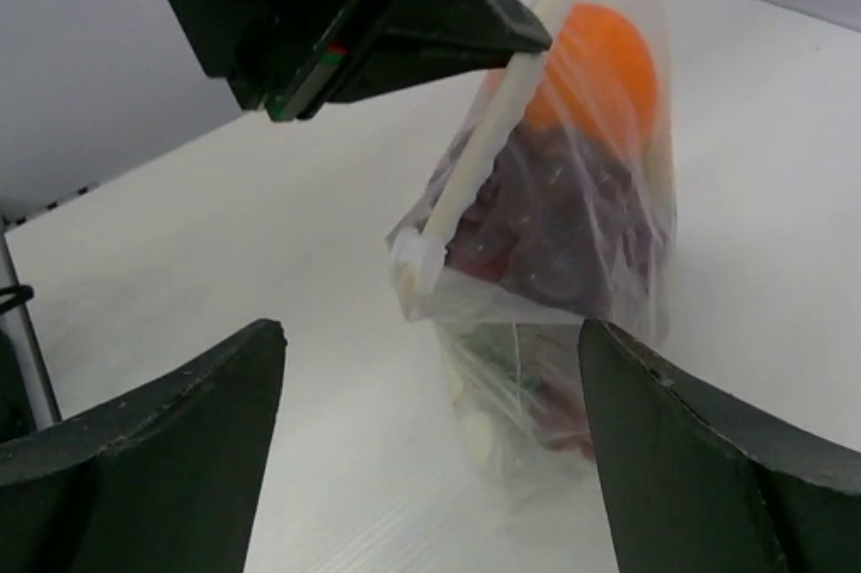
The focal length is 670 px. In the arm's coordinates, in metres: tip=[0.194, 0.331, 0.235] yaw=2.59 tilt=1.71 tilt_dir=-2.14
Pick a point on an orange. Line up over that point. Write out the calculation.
Orange: at (601, 85)
Spot straight below the gripper: below the image
Offset right in the image ≈ 0.062 m
Offset up in the image ≈ 0.142 m
Image right, in the arm's axes = (cos(yaw), sin(yaw)) = (cos(2.59), sin(2.59)) = (-0.852, 0.524)
Image up, in the arm's axes = (-sin(yaw), cos(yaw)) = (-0.524, -0.852)
Move = offset right × image right + offset up × image up = 0.062 × (-0.852, 0.524) + 0.142 × (-0.524, -0.852) = (-0.127, -0.088) m
New position = tip + move = (0.194, 0.331) + (-0.127, -0.088) = (0.067, 0.243) m
Distance to move = √((-0.127)² + (-0.088)²) = 0.155 m
Lined up before the move (within 0.02 m)? 0.155 ≥ 0.02, so no
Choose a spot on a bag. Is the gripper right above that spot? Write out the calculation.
Bag: at (540, 230)
Spot straight below the gripper: below the image
Offset right in the image ≈ 0.031 m
Offset up in the image ≈ 0.085 m
Image right, in the arm's axes = (cos(yaw), sin(yaw)) = (cos(2.59), sin(2.59)) = (-0.852, 0.524)
Image up, in the arm's axes = (-sin(yaw), cos(yaw)) = (-0.524, -0.852)
Move = offset right × image right + offset up × image up = 0.031 × (-0.852, 0.524) + 0.085 × (-0.524, -0.852) = (-0.071, -0.056) m
New position = tip + move = (0.194, 0.331) + (-0.071, -0.056) = (0.123, 0.275) m
Distance to move = √((-0.071)² + (-0.056)²) = 0.090 m
Lined up (within 0.02 m)? 0.090 ≥ 0.02, so no
